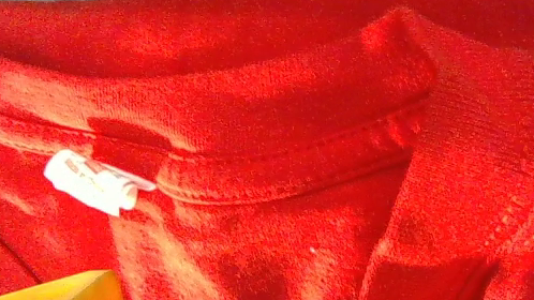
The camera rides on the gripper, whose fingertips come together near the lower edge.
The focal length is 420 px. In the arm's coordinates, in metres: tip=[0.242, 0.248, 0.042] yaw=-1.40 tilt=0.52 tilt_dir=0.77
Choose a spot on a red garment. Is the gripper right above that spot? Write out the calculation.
Red garment: pixel (384, 166)
Going straight down, the gripper lands at: (306, 279)
Offset right in the image ~ 0.019 m
Offset up in the image ~ 0.027 m
Image right, in the arm's axes = (cos(yaw), sin(yaw)) = (cos(-1.40), sin(-1.40)) = (0.170, -0.985)
Image up, in the arm's axes = (-sin(yaw), cos(yaw)) = (0.985, 0.170)
Move = offset right * image right + offset up * image up = 0.019 * (0.170, -0.985) + 0.027 * (0.985, 0.170) = (0.030, -0.014) m
Goal = tip + move = (0.242, 0.248) + (0.030, -0.014) = (0.272, 0.234) m
Length of the move = sqrt(0.030**2 + (-0.014)**2) = 0.033 m
Lined up (within 0.02 m)? 0.033 >= 0.02, so no
